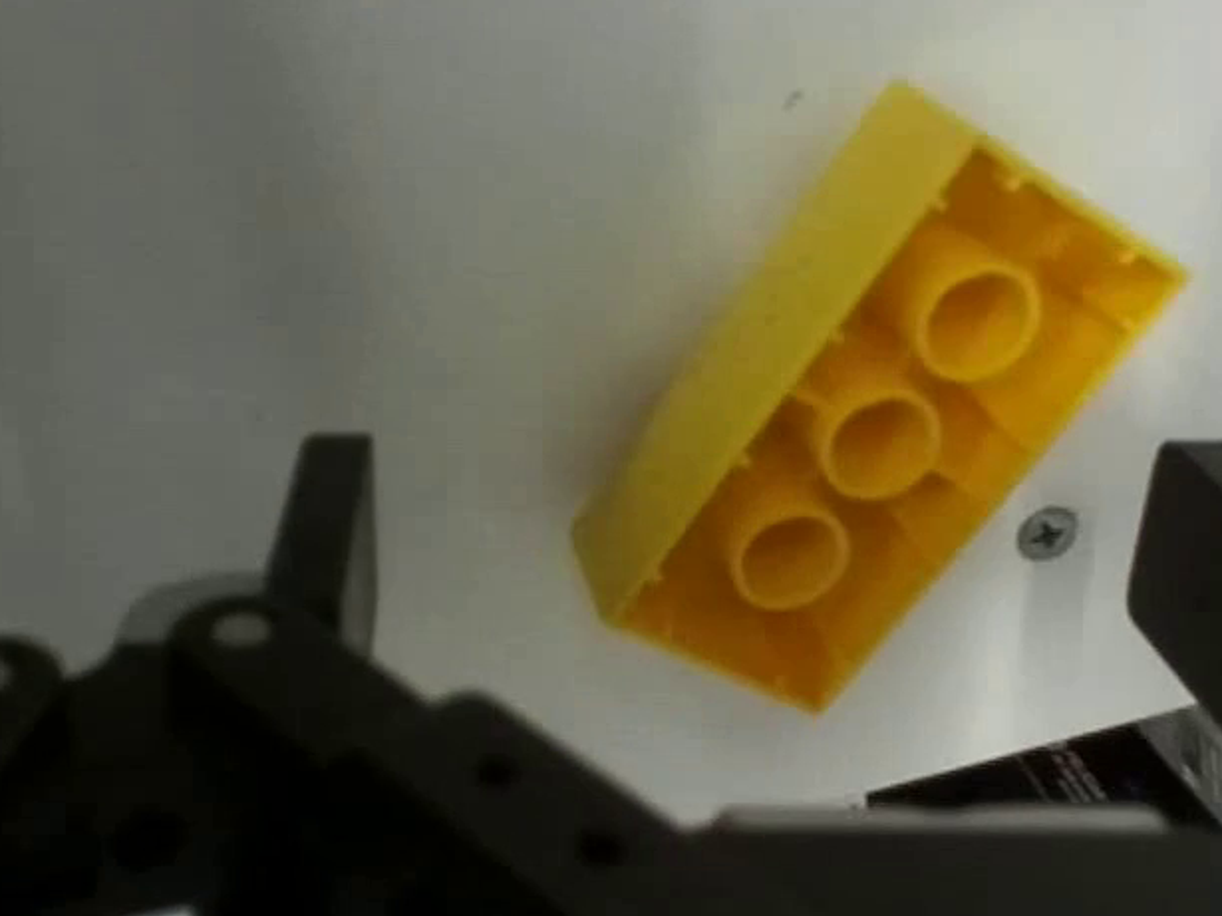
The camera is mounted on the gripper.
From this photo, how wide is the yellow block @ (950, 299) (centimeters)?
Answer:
~3.9 centimeters.
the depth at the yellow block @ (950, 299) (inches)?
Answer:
~6.5 inches.
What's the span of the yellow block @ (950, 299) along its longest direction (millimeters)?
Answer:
~68 millimeters.
